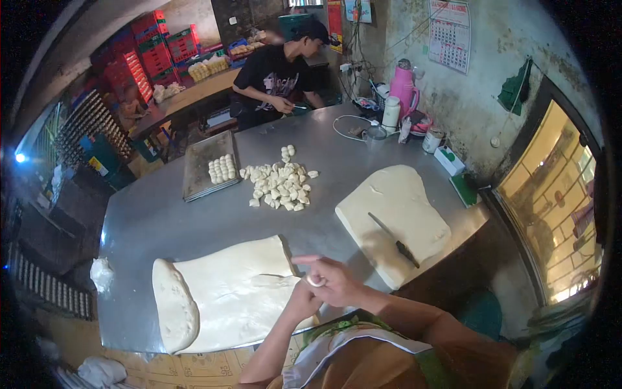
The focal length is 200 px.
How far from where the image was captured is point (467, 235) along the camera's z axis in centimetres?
67.8

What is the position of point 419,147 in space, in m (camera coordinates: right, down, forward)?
(0.667, -0.292, 1.000)

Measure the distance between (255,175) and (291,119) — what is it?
0.546 meters

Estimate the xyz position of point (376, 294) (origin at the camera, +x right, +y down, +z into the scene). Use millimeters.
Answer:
(144, 195, 350)

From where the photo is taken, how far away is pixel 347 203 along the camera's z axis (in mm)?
830

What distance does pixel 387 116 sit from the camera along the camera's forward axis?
3.300ft

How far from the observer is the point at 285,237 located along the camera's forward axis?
801 millimetres

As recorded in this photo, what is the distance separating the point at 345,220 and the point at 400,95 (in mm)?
810

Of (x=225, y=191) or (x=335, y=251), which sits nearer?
(x=335, y=251)

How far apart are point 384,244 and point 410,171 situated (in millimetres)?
435

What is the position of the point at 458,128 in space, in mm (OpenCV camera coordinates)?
(890, -402, 844)

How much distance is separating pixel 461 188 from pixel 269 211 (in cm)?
100.6

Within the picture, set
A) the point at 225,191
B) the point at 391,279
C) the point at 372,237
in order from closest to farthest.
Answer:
the point at 391,279 → the point at 372,237 → the point at 225,191

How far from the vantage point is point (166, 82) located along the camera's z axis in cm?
200.7

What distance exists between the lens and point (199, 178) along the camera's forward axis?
0.957 m

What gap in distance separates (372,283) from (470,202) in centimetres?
69.5

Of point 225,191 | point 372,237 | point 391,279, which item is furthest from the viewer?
point 225,191

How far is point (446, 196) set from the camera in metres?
0.796

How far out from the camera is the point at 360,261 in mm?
702

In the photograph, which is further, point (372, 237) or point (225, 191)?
point (225, 191)

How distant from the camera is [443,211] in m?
0.745

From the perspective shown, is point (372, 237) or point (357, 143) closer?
point (372, 237)

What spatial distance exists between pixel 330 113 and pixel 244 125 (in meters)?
0.591
